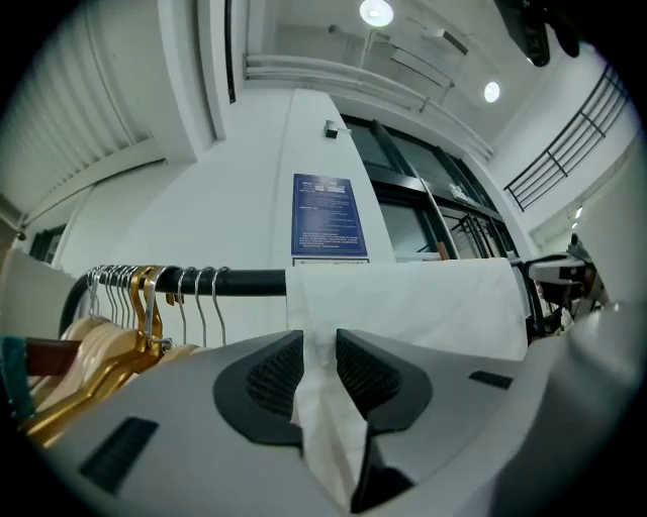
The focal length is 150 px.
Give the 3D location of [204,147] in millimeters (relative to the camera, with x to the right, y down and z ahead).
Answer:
(-749, -694, 725)

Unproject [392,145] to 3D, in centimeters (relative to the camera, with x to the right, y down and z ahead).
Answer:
(104.2, -159.1, 182.9)

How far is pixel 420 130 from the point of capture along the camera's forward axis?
2.274m

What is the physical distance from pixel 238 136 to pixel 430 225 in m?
1.852

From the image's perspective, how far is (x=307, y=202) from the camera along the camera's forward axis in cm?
65.6

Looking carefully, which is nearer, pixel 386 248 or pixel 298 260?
pixel 298 260

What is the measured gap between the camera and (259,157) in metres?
0.759

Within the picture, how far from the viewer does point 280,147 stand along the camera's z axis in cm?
82.2

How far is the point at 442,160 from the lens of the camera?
2.485 meters

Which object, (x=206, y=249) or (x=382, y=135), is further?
(x=382, y=135)

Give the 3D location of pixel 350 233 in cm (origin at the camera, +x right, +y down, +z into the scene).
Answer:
(12.2, -9.0, 62.8)

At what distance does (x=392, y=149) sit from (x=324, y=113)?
1.171 m

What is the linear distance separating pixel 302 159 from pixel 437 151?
369.0 cm

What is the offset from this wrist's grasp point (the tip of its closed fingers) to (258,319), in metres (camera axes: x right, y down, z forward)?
(-0.204, 0.149, 0.329)

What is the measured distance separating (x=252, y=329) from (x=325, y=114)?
71.85 inches

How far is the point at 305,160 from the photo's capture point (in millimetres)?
795

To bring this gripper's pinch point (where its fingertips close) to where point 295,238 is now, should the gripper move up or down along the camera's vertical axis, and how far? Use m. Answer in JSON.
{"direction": "up", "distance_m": 0.116}

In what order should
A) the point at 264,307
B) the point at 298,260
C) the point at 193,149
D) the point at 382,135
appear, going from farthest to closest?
the point at 382,135 → the point at 193,149 → the point at 298,260 → the point at 264,307

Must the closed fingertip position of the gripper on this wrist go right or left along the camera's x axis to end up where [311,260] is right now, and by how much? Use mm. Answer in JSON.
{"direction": "left", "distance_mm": 41}

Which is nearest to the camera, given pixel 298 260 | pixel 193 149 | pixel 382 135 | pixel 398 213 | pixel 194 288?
pixel 194 288

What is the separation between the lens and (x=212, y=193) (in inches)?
23.96

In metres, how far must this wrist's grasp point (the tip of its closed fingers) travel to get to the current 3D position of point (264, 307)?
0.411

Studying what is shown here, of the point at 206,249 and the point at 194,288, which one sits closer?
the point at 194,288

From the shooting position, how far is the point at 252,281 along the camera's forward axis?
131 millimetres

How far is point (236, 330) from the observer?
41.3cm

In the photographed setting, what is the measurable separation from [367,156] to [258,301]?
2198mm

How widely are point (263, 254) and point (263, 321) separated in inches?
8.98
